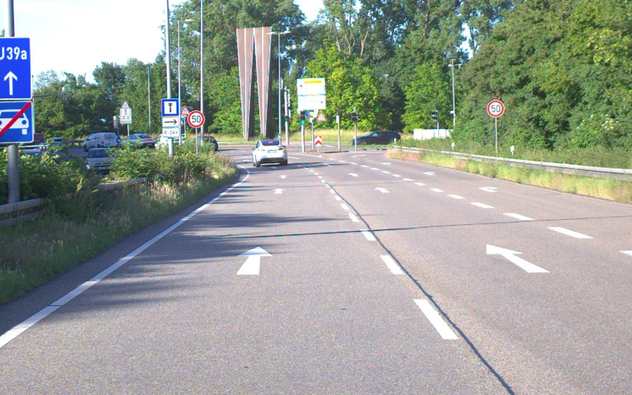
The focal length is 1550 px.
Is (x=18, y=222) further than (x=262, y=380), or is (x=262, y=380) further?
(x=18, y=222)

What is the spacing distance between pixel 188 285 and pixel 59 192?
633cm

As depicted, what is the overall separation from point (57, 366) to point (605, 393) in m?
3.77

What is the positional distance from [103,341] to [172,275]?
6.21 m

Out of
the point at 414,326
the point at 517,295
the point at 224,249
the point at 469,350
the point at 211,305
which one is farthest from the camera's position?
the point at 224,249

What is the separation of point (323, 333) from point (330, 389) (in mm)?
2747

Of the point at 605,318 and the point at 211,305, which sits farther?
the point at 211,305

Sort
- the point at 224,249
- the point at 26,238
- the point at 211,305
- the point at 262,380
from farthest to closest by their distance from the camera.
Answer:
the point at 224,249
the point at 26,238
the point at 211,305
the point at 262,380

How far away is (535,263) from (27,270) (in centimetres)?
660

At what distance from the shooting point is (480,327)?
13105 mm

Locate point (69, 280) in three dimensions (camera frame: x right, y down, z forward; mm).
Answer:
(-2800, 940, 17650)

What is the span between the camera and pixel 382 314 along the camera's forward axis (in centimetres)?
1400

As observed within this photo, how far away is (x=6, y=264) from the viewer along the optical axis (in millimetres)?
16875

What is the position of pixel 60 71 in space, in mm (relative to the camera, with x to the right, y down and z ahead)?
(-3703, -1802, 22406)

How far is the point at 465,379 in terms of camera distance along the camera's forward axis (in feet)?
33.7

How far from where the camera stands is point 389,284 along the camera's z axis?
675 inches

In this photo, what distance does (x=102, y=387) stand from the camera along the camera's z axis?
9.86 metres

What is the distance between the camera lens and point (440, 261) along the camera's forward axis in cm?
2024

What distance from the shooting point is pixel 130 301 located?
15.3 meters

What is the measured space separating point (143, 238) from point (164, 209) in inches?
217

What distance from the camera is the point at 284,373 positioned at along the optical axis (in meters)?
10.5

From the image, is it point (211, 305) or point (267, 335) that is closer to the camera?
point (267, 335)

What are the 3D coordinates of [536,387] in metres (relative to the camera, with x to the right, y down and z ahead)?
(1.40, 1.21, 9.95)
